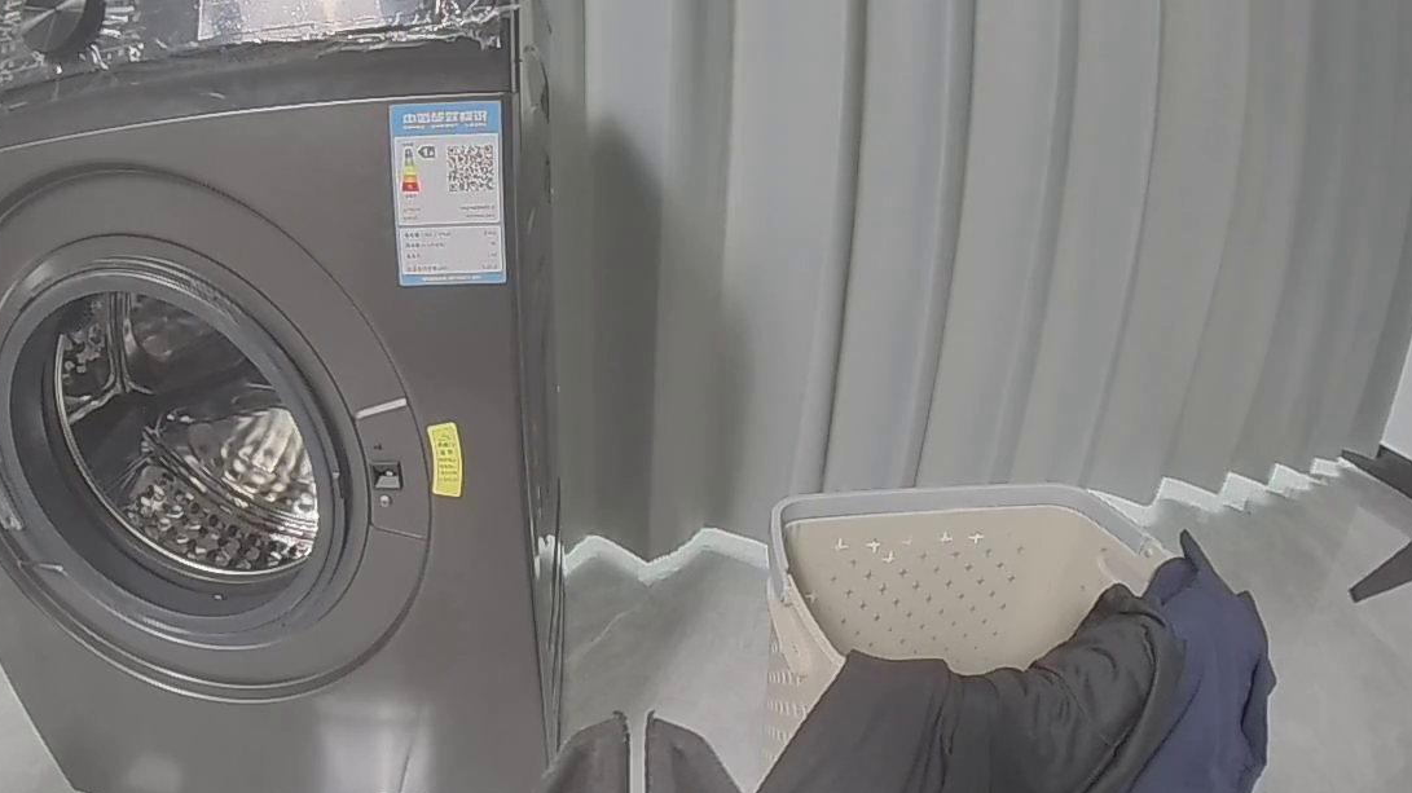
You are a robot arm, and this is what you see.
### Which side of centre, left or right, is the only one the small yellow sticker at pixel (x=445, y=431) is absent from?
right

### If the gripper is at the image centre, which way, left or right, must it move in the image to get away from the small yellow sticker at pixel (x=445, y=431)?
right

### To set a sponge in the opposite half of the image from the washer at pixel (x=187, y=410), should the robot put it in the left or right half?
right

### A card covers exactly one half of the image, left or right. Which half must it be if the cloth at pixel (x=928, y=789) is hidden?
right

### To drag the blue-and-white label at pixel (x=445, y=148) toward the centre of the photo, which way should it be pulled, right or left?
right

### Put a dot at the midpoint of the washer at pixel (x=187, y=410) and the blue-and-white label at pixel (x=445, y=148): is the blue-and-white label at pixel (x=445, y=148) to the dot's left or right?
right

